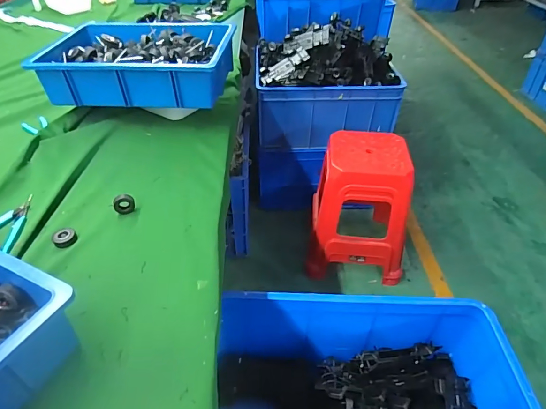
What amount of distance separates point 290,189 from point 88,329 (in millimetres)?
1242

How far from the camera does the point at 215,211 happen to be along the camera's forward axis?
0.69 m

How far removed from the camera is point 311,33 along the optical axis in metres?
1.35

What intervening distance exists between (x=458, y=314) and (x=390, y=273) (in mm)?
655

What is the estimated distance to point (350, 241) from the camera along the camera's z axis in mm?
1349

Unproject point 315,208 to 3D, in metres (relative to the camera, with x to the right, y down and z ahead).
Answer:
(0.168, 0.015, 1.463)

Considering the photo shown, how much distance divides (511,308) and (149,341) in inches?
52.71

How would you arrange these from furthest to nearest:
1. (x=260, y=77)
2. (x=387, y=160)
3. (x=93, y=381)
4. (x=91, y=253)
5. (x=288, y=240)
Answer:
(x=288, y=240), (x=260, y=77), (x=387, y=160), (x=91, y=253), (x=93, y=381)

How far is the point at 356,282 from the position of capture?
1432 millimetres

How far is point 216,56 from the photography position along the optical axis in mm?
830

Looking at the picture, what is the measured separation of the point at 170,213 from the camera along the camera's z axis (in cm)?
68.2

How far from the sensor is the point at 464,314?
0.77 metres

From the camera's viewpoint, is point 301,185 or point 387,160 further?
point 301,185

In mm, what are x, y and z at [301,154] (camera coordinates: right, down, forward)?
(121, -214, 1582)

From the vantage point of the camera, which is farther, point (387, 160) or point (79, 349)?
point (387, 160)

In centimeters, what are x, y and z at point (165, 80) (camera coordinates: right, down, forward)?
(-23.5, -27.1, 80.7)

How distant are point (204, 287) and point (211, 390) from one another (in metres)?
0.15

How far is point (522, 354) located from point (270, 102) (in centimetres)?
124.1

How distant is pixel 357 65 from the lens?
138.6cm

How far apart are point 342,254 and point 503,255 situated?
729mm

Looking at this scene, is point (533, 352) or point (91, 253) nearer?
point (91, 253)

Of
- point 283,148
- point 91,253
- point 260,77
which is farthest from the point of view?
point 283,148

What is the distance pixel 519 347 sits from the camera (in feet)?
4.24
